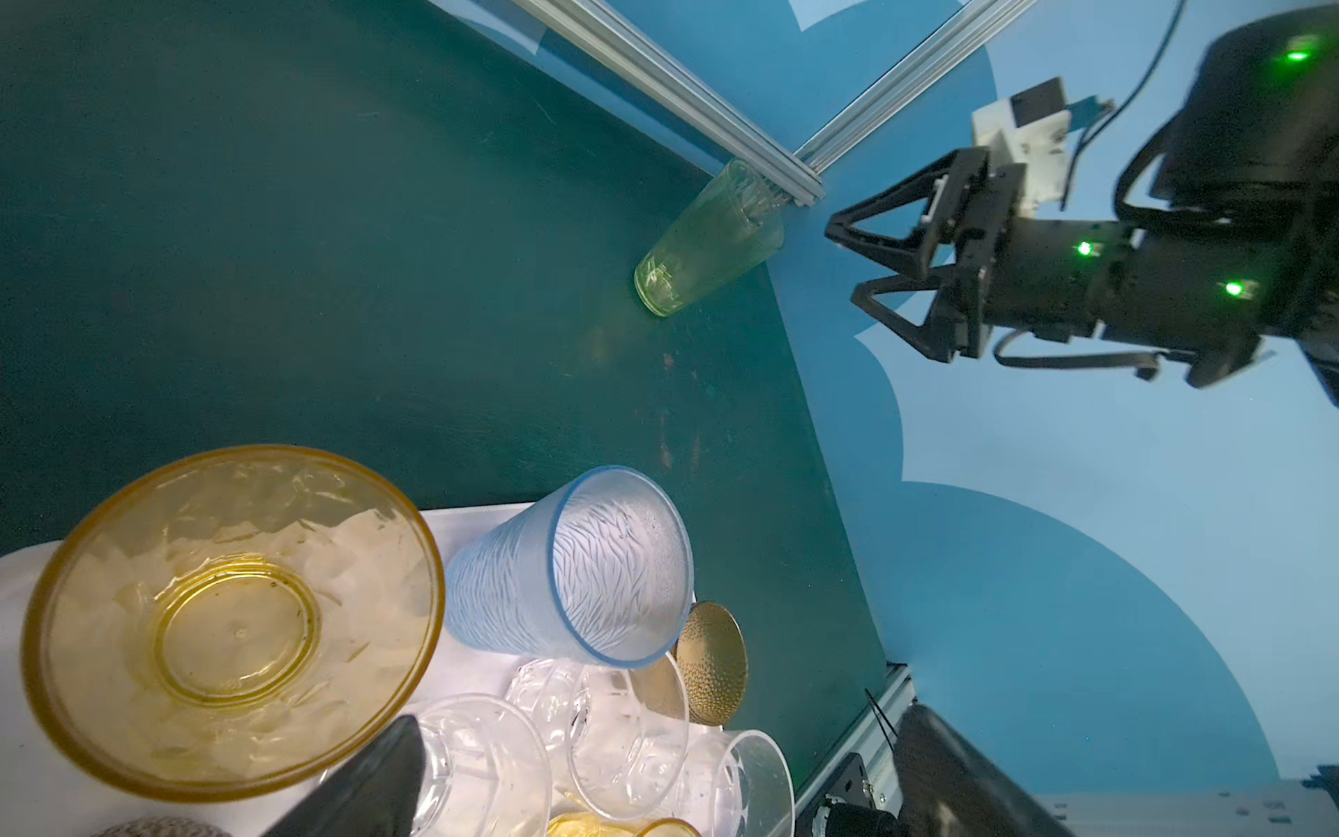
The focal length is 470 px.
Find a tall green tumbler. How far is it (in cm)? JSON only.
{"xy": [727, 231], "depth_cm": 40.5}
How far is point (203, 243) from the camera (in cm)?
24.3
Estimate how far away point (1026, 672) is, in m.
0.597
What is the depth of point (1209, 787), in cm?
50.0
